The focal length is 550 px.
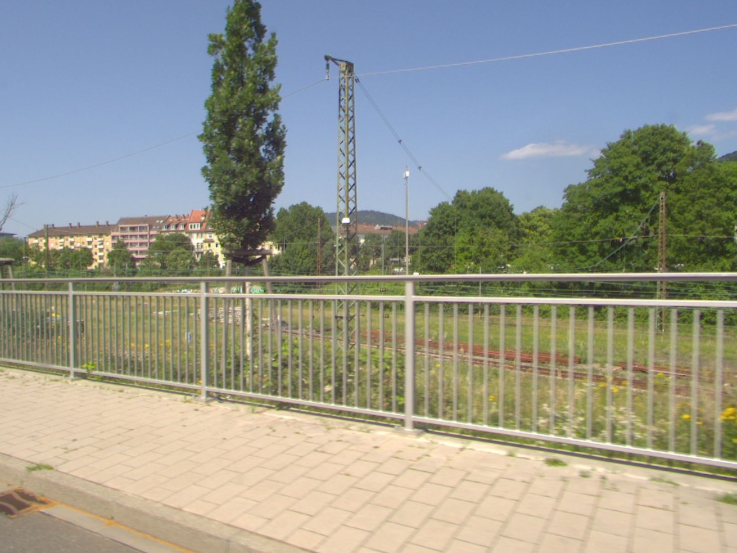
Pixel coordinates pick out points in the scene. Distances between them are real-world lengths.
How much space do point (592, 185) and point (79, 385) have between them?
85256mm

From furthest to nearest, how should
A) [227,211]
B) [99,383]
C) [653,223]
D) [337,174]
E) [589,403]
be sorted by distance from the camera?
[653,223]
[589,403]
[337,174]
[227,211]
[99,383]

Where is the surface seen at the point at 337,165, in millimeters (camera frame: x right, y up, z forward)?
(-1289, 4259, 22139)

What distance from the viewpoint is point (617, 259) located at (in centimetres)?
7758

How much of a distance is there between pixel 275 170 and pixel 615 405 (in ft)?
100

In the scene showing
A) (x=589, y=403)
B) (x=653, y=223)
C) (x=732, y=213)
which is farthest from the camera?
(x=653, y=223)

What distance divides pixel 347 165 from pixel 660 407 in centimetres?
2425

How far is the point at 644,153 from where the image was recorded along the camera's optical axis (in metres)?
77.6

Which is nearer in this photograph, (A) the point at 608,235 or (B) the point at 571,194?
(A) the point at 608,235

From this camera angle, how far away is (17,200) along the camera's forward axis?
453 inches

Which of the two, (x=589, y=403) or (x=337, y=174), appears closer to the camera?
(x=337, y=174)

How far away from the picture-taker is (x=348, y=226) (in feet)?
70.4

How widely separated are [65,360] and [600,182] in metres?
78.8

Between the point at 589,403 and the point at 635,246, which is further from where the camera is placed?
the point at 635,246

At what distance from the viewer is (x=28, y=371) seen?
7.71 meters

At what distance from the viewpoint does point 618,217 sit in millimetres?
76686

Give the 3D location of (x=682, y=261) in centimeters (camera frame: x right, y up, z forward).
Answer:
(3865, 171, 7231)

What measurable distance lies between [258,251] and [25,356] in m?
4.00

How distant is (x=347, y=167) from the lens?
71.8 feet

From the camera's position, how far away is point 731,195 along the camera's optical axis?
7005 centimetres

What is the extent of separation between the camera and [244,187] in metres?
7.53

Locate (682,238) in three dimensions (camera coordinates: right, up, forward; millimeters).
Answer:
(37398, 4319, 69985)

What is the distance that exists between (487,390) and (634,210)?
5005 cm
